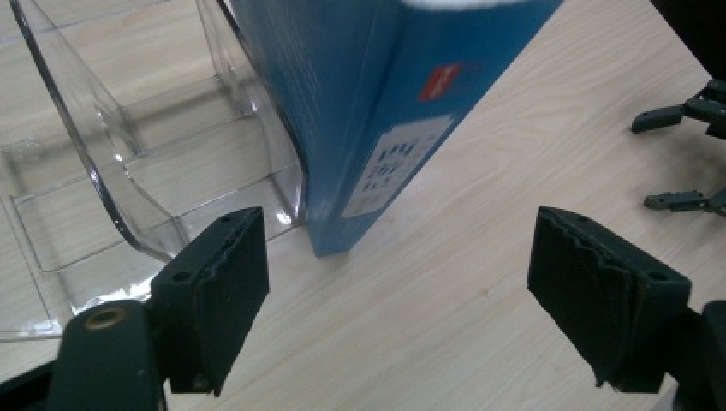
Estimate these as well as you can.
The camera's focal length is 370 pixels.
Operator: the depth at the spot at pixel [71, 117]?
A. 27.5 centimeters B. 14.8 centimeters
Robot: B. 14.8 centimeters
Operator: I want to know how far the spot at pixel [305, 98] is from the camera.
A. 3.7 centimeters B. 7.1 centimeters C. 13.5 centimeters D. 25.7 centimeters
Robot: C. 13.5 centimeters
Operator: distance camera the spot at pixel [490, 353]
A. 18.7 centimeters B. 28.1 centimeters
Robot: B. 28.1 centimeters
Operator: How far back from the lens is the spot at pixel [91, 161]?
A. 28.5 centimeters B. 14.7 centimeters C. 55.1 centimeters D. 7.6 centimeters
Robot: B. 14.7 centimeters
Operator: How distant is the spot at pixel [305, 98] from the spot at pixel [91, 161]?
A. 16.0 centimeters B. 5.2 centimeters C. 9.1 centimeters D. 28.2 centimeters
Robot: C. 9.1 centimeters
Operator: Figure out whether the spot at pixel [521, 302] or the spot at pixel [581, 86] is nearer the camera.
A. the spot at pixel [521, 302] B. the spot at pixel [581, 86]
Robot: A. the spot at pixel [521, 302]
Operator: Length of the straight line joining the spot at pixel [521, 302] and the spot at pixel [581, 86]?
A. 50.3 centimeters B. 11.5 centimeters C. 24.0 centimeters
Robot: C. 24.0 centimeters
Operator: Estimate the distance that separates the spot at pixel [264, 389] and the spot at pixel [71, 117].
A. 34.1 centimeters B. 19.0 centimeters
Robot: B. 19.0 centimeters
